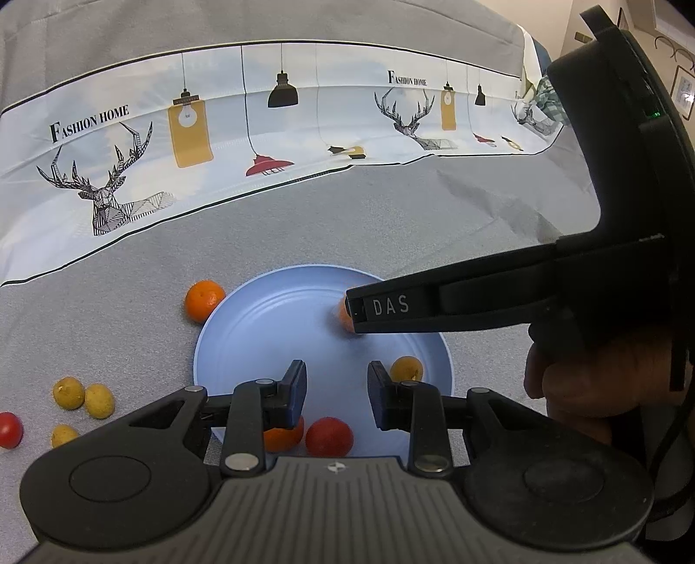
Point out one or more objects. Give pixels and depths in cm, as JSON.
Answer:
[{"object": "plate", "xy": [278, 313], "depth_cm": 27.9}, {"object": "red fruit", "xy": [329, 437], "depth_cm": 19.3}]

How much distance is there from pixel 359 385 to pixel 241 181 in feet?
1.093

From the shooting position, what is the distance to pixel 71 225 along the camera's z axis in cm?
32.3

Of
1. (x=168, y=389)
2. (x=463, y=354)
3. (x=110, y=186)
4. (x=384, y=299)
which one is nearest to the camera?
(x=384, y=299)

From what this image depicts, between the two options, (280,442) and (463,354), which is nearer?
(280,442)

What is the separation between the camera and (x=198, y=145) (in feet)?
1.443

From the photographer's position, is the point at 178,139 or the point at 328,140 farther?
the point at 328,140

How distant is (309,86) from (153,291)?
17.37 inches

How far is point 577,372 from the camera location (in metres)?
0.088

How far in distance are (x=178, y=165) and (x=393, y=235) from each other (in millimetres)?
342

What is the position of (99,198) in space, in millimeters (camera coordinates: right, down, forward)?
(-349, -135, 359)

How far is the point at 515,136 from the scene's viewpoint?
2.769ft

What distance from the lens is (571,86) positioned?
68 millimetres

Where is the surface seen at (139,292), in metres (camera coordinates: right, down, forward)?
(-0.199, 0.001, 0.276)

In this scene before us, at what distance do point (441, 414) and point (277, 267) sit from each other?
0.879ft

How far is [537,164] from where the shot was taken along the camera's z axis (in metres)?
0.730

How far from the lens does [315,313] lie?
28.5 centimetres

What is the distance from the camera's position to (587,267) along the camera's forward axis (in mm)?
71
